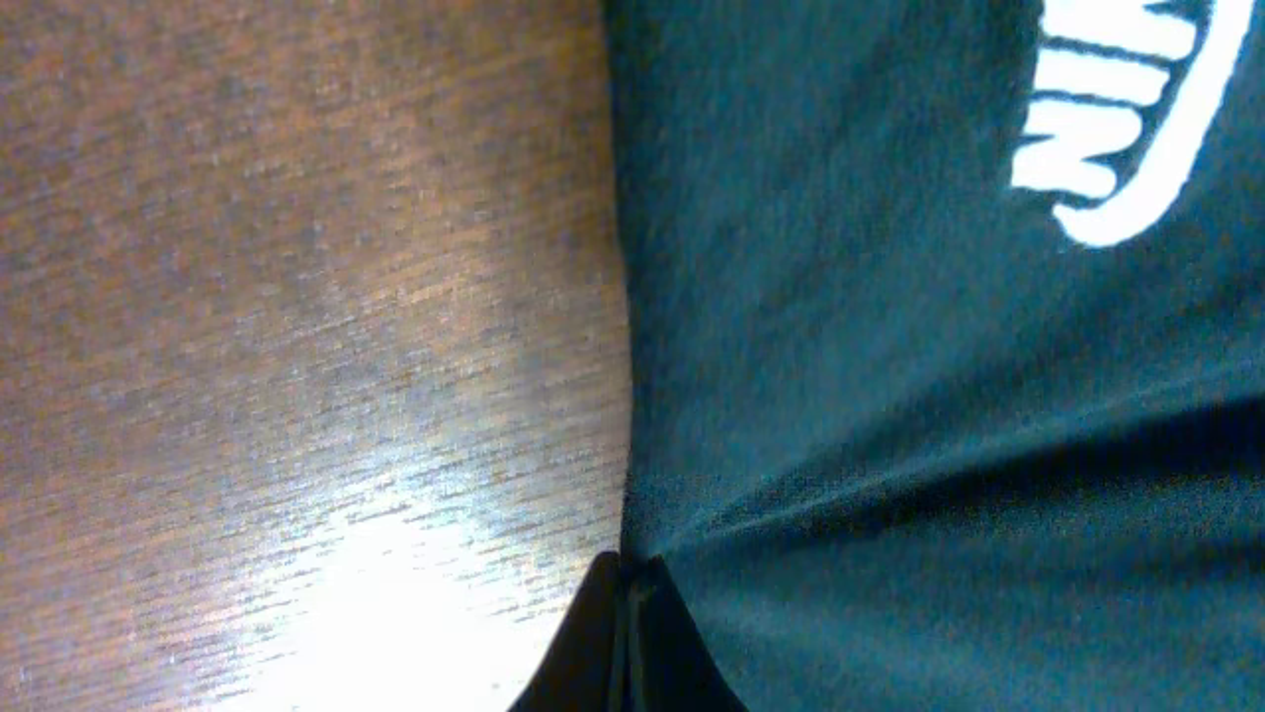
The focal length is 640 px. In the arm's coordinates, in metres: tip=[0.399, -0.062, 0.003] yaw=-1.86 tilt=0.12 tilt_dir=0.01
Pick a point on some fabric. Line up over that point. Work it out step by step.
Fabric: at (941, 214)
Where the gripper would land: (631, 540)
Error right in the image ≈ 0.043 m
Error up in the image ≈ 0.053 m
Image right, in the arm's axes = (cos(yaw), sin(yaw)) = (cos(-1.86), sin(-1.86)) = (-0.285, -0.958)
Image up, in the arm's axes = (-sin(yaw), cos(yaw)) = (0.958, -0.285)
Move = error right × image right + error up × image up = 0.043 × (-0.285, -0.958) + 0.053 × (0.958, -0.285) = (0.039, -0.056) m
New position = tip + move = (0.399, -0.062) + (0.039, -0.056) = (0.438, -0.118) m
Length of the move = √(0.039² + (-0.056)²) = 0.068 m
Lined up before moving (within 0.02 m)? 0.068 ≥ 0.02, so no
